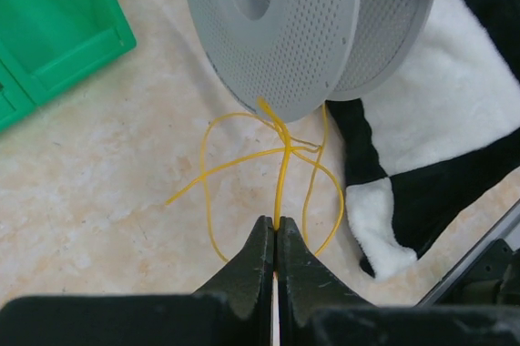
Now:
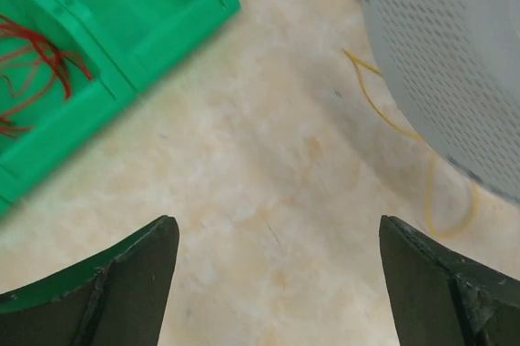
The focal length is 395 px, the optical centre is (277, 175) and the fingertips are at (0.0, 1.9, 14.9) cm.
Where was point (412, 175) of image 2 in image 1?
[260, 194]
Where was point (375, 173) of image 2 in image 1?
[231, 190]
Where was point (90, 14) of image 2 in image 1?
out of view
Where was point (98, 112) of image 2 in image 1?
out of view
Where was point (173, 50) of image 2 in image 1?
[72, 75]
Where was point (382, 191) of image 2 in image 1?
[235, 205]
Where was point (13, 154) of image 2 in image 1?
out of view
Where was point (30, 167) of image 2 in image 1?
out of view
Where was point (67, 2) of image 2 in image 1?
out of view
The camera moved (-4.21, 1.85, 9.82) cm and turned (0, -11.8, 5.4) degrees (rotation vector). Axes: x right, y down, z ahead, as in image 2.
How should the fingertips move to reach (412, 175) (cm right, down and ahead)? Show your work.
Same point in image 1: (260, 194)
Lens distortion: small
Corrected for the turn = (260, 194) rotated by (0, 11.8, -5.4) degrees = (344, 192)
Disparity in x = 344 - 412 = -68 px
Pixels from centre = 344 - 277 = 67 px
Depth = (focal length * move right - pixels from centre * move ahead) / disparity = (395 * (-4.21) - 67 * 9.82) / (-68) = (-1662.95 - 657.94) / (-68) = -2320.89 / (-68) = 34.1 cm
Right of the camera = (x - centre x) * depth / focal length = (412 - 277) * 34.1 / 395 = 11.7 cm
Down from the camera = (y - centre y) * depth / focal length = (175 - 175) * 34.1 / 395 = 0.0 cm
Offset = (right, down, depth) - fingertips = (11.7, 0.0, 34.1) - (0.0, 1.9, 14.9) = (11.7, -1.9, 19.2) cm
Between the fingers? no
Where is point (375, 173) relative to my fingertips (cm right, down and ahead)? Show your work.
Same point in image 1: (231, 190)
Lens distortion: small
Corrected for the turn = (231, 190) rotated by (0, 11.8, -5.4) degrees = (314, 190)
Disparity in x = 314 - 375 = -61 px
Pixels from centre = 314 - 277 = 37 px
Depth = (focal length * move right - pixels from centre * move ahead) / disparity = (395 * (-4.21) - 37 * 9.82) / (-61) = (-1662.95 - 363.34) / (-61) = -2026.29 / (-61) = 33.2 cm
Right of the camera = (x - centre x) * depth / focal length = (375 - 277) * 33.2 / 395 = 8.2 cm
Down from the camera = (y - centre y) * depth / focal length = (173 - 175) * 33.2 / 395 = -0.2 cm
Offset = (right, down, depth) - fingertips = (8.2, -0.2, 33.2) - (0.0, 1.9, 14.9) = (8.2, -2.1, 18.3) cm
Between the fingers? no
